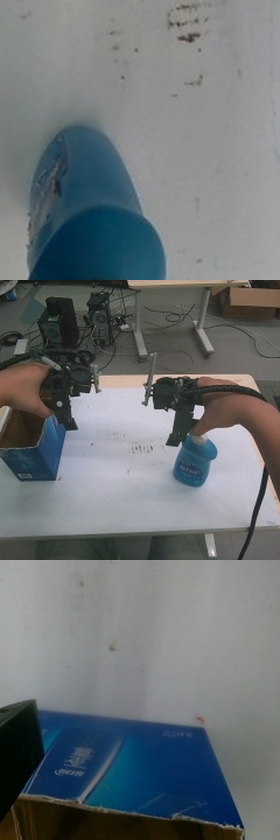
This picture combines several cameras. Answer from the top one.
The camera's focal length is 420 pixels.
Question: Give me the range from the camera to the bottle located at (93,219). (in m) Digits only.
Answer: 0.164

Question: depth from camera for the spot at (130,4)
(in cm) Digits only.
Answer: 29.7

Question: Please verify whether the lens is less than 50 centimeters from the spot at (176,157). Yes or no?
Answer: yes

